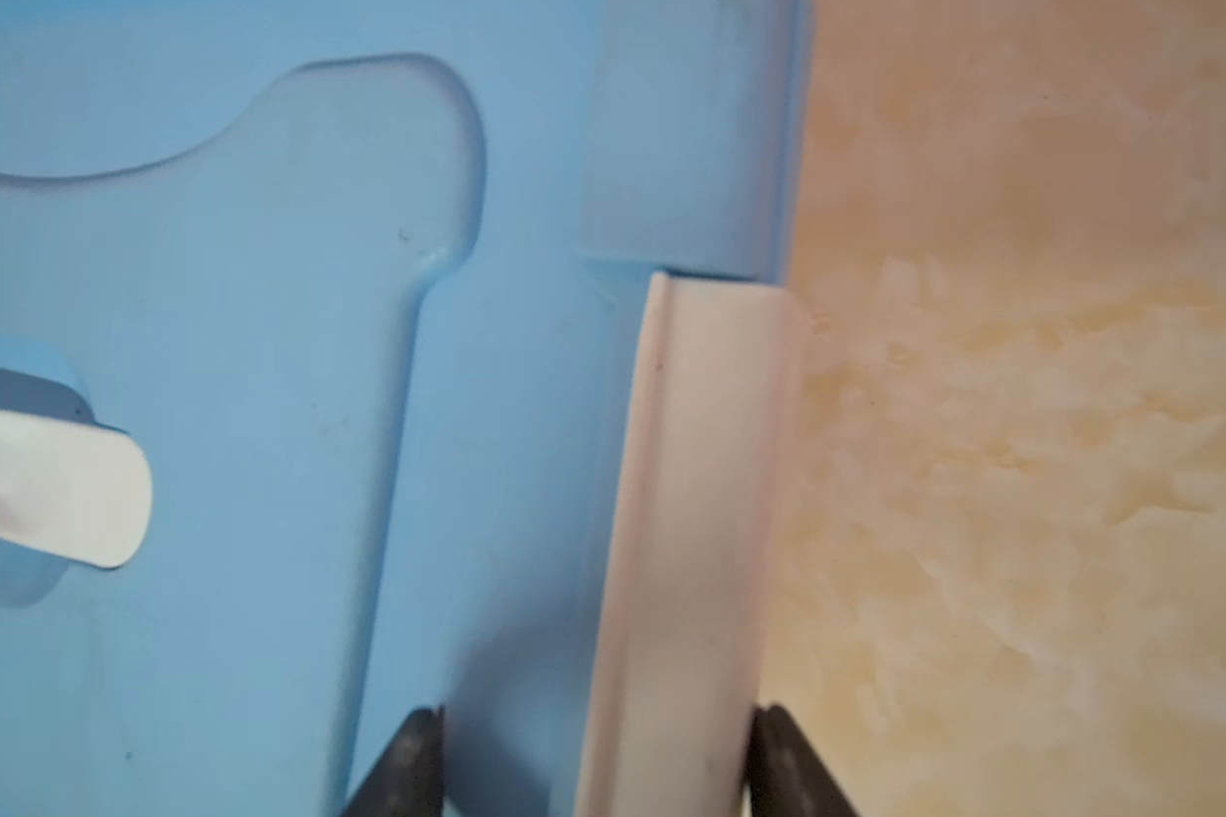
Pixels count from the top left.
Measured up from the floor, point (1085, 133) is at 0.0 cm.
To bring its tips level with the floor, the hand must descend 17.1 cm.
